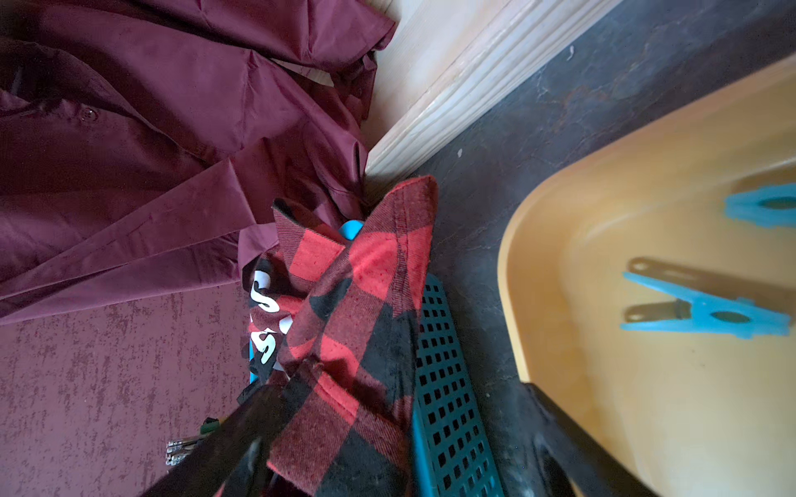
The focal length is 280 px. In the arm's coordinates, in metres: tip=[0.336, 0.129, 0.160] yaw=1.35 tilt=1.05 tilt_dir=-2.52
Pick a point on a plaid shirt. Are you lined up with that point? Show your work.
Plaid shirt: at (336, 292)
Spot straight below the gripper: (520, 365)
Error right in the picture ~ -0.091 m
Error up in the picture ~ 0.034 m
Picture right, in the arm's axes = (cos(yaw), sin(yaw)) = (cos(1.35), sin(1.35)) = (0.219, 0.976)
Picture up, in the arm's axes = (-sin(yaw), cos(yaw)) = (-0.976, 0.219)
Move = error right * picture right + error up * picture up = -0.091 * (0.219, 0.976) + 0.034 * (-0.976, 0.219) = (-0.053, -0.081) m
Target = tip + move = (0.336, 0.129) + (-0.053, -0.081) = (0.283, 0.048) m
Distance to move = sqrt((-0.053)**2 + (-0.081)**2) = 0.097 m
Lined up (within 0.02 m)? 0.097 >= 0.02, so no
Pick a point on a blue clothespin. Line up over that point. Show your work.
Blue clothespin: at (719, 318)
Spot straight below the gripper: (520, 365)
Error right in the picture ~ 0.066 m
Error up in the picture ~ 0.025 m
Picture right, in the arm's axes = (cos(yaw), sin(yaw)) = (cos(1.35), sin(1.35)) = (0.219, 0.976)
Picture up, in the arm's axes = (-sin(yaw), cos(yaw)) = (-0.976, 0.219)
Move = error right * picture right + error up * picture up = 0.066 * (0.219, 0.976) + 0.025 * (-0.976, 0.219) = (-0.010, 0.070) m
Target = tip + move = (0.336, 0.129) + (-0.010, 0.070) = (0.326, 0.199) m
Distance to move = sqrt((-0.010)**2 + 0.070**2) = 0.071 m
Lined up to begin with (within 0.02 m)? 0.071 >= 0.02, so no
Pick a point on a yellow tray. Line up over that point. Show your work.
Yellow tray: at (684, 401)
Spot straight below the gripper: (520, 365)
Error right in the picture ~ 0.049 m
Error up in the picture ~ -0.015 m
Picture right, in the arm's axes = (cos(yaw), sin(yaw)) = (cos(1.35), sin(1.35)) = (0.219, 0.976)
Picture up, in the arm's axes = (-sin(yaw), cos(yaw)) = (-0.976, 0.219)
Move = error right * picture right + error up * picture up = 0.049 * (0.219, 0.976) + (-0.015) * (-0.976, 0.219) = (0.025, 0.045) m
Target = tip + move = (0.336, 0.129) + (0.025, 0.045) = (0.361, 0.174) m
Distance to move = sqrt(0.025**2 + 0.045**2) = 0.051 m
Lined up to begin with (within 0.02 m)? 0.051 >= 0.02, so no
